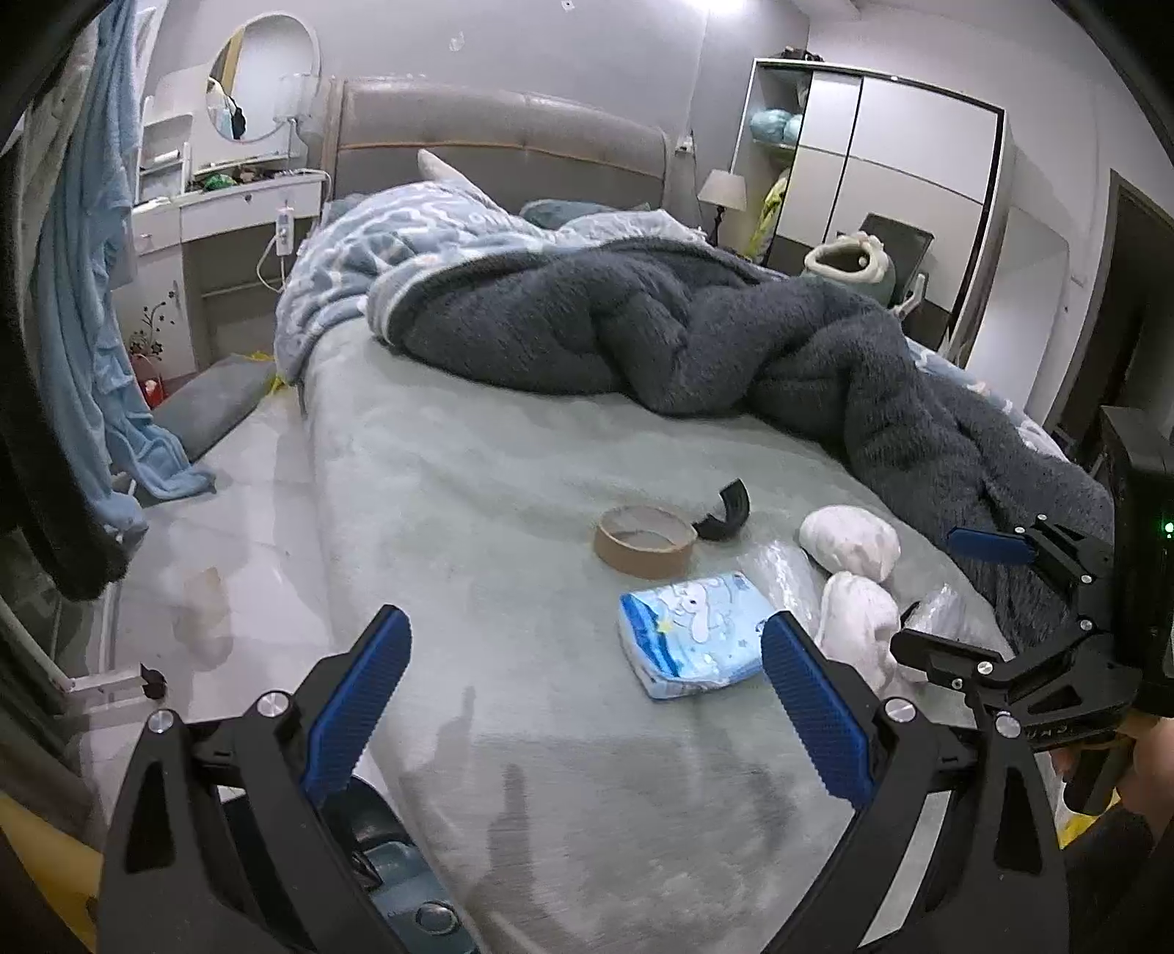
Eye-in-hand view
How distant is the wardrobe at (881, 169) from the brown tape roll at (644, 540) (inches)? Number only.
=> 94
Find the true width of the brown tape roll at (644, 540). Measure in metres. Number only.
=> 0.05
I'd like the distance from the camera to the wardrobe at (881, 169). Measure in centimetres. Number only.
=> 140
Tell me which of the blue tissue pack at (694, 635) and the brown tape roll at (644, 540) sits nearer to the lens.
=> blue tissue pack
